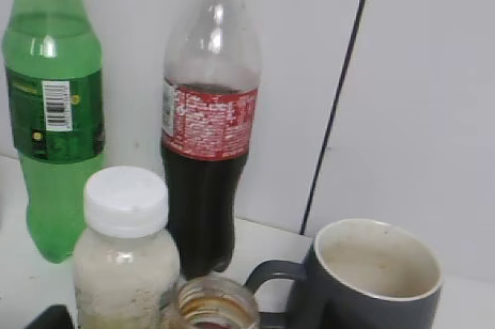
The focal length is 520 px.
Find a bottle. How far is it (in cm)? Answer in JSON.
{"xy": [51, 47], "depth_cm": 30.2}
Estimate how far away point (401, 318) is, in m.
0.289
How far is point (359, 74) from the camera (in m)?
0.363
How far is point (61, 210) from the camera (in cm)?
36.8
